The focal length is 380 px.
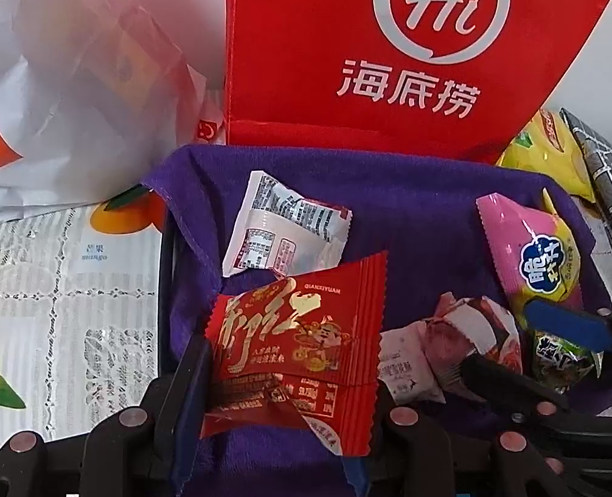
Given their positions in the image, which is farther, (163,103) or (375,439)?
(163,103)

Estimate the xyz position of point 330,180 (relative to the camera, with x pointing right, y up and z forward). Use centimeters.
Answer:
(1.7, 4.6, 25.3)

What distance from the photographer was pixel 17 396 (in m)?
0.152

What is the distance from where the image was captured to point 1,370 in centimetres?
15.6

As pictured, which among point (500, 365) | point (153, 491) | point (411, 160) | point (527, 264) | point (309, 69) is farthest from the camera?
point (411, 160)

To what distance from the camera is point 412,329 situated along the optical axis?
21.1 centimetres

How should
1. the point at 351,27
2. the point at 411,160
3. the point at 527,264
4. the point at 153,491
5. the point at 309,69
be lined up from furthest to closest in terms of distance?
the point at 411,160
the point at 527,264
the point at 309,69
the point at 351,27
the point at 153,491

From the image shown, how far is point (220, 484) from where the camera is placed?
0.143 m

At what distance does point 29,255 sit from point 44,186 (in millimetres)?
53

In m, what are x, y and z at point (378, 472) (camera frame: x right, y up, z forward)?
(0.016, -0.046, 0.067)

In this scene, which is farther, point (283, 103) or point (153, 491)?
point (283, 103)

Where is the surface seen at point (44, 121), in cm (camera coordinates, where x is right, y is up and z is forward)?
(-12.2, 6.1, 13.8)

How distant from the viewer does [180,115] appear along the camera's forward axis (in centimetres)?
22.9

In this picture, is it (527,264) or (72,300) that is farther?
(527,264)

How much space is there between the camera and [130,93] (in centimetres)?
17.4

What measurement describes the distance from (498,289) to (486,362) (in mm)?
131

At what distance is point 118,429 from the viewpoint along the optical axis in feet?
0.220

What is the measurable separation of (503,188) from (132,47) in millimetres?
291

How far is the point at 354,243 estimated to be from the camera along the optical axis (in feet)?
0.810

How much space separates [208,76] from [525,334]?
325 mm

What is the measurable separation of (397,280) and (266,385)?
0.547ft

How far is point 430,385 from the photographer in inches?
7.44

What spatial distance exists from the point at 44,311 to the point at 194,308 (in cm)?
9.7
